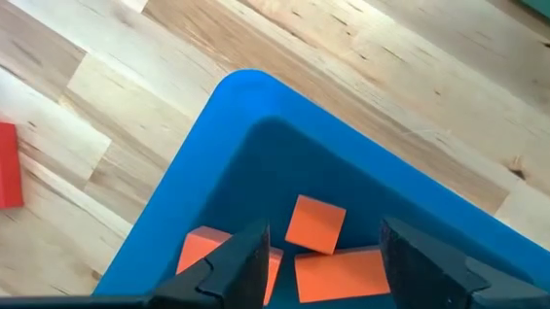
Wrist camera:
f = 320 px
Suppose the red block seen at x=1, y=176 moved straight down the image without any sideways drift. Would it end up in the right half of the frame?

no

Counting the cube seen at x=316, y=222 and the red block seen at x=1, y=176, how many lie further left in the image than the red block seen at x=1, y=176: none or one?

none

